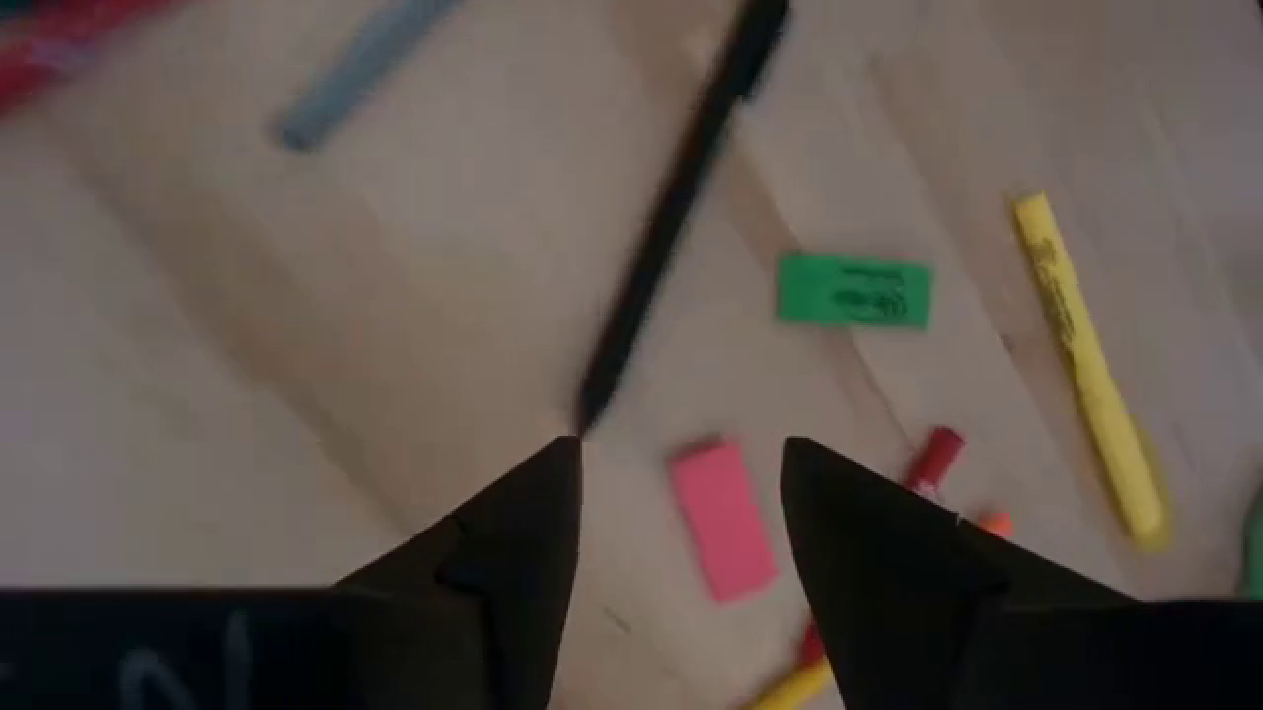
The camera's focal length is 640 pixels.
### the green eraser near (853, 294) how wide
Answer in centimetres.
2.0 cm

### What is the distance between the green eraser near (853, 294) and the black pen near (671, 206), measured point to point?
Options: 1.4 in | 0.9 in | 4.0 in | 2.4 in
2.4 in

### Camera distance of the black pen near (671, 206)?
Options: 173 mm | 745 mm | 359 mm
173 mm

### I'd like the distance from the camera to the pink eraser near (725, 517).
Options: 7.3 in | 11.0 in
7.3 in

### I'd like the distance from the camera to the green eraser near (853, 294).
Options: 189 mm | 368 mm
189 mm

